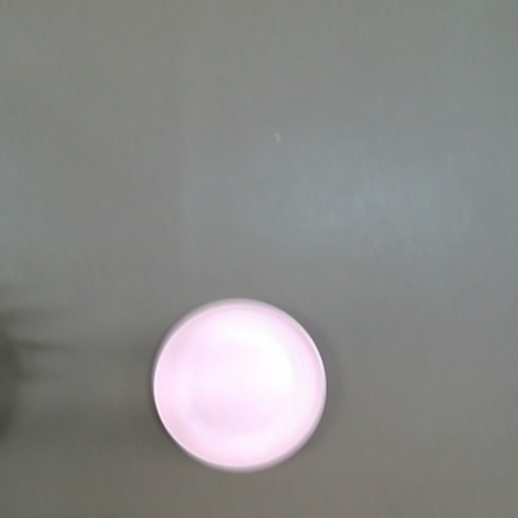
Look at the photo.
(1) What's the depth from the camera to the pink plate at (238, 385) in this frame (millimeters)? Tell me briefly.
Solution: Roughly 652 mm from the viewpoint.
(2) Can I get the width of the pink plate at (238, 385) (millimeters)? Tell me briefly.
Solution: Maybe 200 mm.
